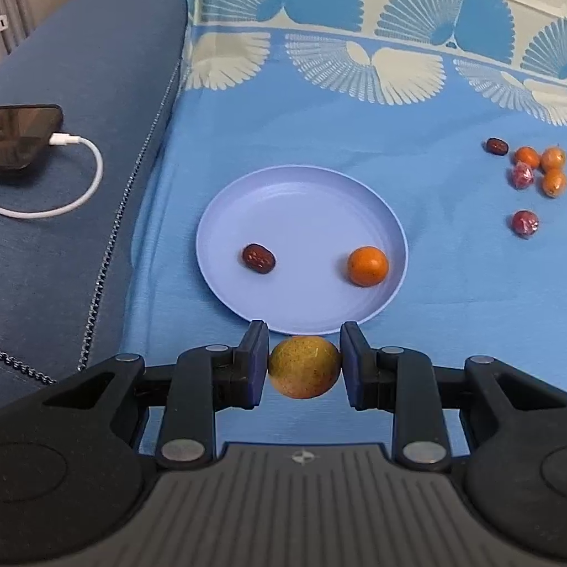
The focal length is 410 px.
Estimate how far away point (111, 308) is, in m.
0.31
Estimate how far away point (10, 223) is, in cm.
22.2
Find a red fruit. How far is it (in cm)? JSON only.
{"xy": [525, 222], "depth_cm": 42.9}
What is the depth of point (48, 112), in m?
0.26
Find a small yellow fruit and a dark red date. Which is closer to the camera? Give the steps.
Small yellow fruit: at (305, 364), depth ≈ 13.0 cm
Dark red date: at (258, 257), depth ≈ 37.0 cm
Depths: 13.0 < 37.0
Answer: small yellow fruit
